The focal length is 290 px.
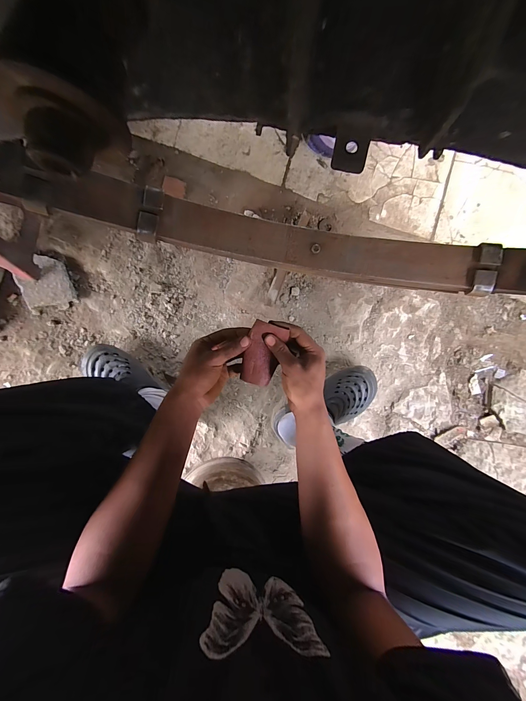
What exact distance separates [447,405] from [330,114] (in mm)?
789

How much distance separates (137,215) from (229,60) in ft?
1.04

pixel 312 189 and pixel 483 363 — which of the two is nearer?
pixel 312 189

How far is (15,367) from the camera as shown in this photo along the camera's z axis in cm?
66.6

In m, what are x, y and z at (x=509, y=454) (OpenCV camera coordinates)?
(0.656, 0.277, 0.762)

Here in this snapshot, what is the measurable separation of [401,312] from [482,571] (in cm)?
51.7

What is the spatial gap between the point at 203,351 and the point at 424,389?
0.59 m

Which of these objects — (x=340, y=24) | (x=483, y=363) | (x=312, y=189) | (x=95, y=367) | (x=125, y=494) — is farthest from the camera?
(x=483, y=363)

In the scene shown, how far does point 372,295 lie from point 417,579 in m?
0.54

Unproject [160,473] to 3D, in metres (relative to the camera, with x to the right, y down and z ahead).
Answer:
(-0.131, 0.157, 0.366)

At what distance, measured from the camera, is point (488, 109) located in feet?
0.46

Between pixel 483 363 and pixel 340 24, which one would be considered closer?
pixel 340 24

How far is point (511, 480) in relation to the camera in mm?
767

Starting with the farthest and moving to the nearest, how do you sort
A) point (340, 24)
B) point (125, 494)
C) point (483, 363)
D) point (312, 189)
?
point (483, 363) → point (312, 189) → point (125, 494) → point (340, 24)

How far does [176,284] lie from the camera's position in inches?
26.32

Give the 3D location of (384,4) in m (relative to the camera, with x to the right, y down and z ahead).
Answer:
(0.045, -0.128, 0.106)

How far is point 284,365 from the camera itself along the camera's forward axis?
419 millimetres

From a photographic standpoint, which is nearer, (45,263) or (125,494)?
(125,494)

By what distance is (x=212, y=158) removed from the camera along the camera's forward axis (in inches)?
26.26

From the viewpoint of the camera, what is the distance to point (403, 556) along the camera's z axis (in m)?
0.39

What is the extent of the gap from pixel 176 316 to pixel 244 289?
0.564 feet

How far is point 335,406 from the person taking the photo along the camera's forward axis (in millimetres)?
637

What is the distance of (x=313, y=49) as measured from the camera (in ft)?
0.41
